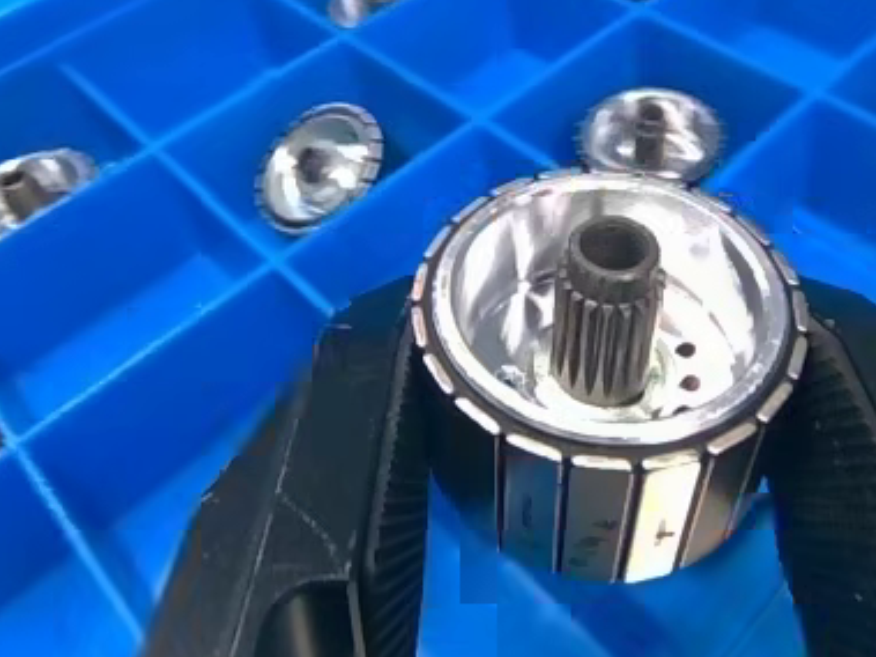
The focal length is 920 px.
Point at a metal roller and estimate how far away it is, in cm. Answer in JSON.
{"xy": [597, 452], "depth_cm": 7.2}
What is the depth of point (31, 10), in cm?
22.2
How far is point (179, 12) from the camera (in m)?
0.252
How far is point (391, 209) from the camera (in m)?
0.200
